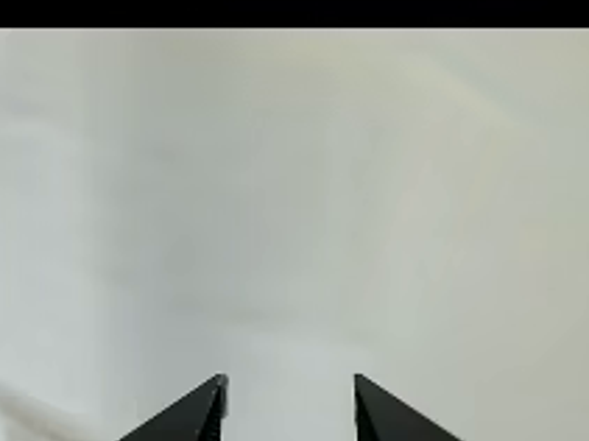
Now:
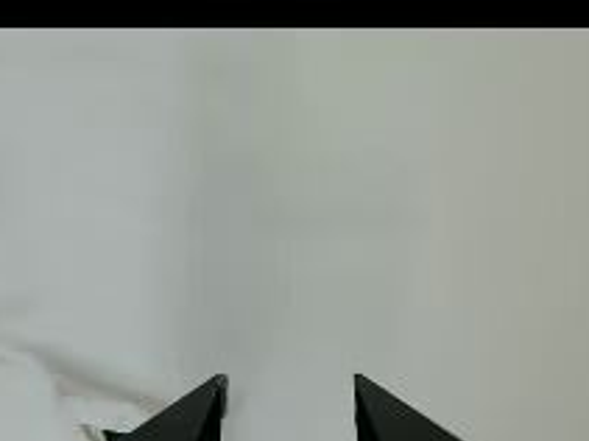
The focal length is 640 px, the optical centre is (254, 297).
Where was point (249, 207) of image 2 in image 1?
[207, 295]
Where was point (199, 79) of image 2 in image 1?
[157, 159]
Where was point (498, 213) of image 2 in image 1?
[448, 343]
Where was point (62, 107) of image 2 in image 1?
[13, 160]
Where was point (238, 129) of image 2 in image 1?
[197, 217]
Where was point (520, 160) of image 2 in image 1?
[471, 297]
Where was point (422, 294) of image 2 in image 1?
hidden
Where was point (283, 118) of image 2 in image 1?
[242, 214]
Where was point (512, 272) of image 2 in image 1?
[458, 398]
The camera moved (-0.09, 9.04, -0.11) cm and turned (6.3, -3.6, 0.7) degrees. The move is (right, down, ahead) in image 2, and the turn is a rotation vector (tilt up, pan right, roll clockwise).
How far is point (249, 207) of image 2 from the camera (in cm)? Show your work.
Match in image 1: (207, 295)
Lens distortion: small
With the camera's turn undone = (207, 295) rotated by (-6.3, 3.6, -0.7) degrees = (248, 366)
Disparity in y = 366 - 207 = 159 px
Pixels from centre = 366 - 297 = 69 px
Depth = (focal length * move down - pixels from centre * move ahead) / disparity = (640 * 9.04 - 69 * (-0.11)) / 159 = (5785.6 - (-7.59)) / 159 = 5793.19 / 159 = 36.4 cm
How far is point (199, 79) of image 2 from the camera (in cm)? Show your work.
Match in image 1: (157, 159)
Lens distortion: small
With the camera's turn undone = (157, 159) rotated by (-6.3, 3.6, -0.7) degrees = (198, 233)
Disparity in y = 233 - 79 = 154 px
Pixels from centre = 233 - 297 = -64 px
Depth = (focal length * move down - pixels from centre * move ahead) / disparity = (640 * 9.04 - (-64) * (-0.11)) / 154 = (5785.6 - 7.04) / 154 = 5778.56 / 154 = 37.5 cm
